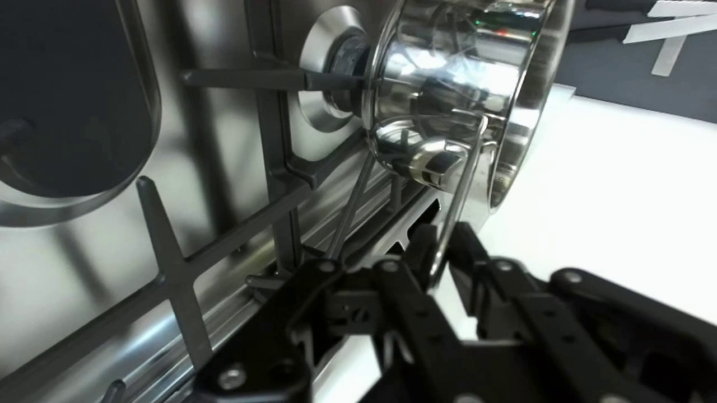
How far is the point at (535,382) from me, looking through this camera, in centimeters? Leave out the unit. 8.4
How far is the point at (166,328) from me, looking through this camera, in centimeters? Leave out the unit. 27.4
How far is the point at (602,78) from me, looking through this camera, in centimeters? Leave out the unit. 92.7
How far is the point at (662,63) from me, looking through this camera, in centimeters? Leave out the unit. 85.0
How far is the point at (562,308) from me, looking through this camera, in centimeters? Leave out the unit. 9.9
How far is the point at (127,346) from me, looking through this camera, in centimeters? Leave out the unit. 25.4
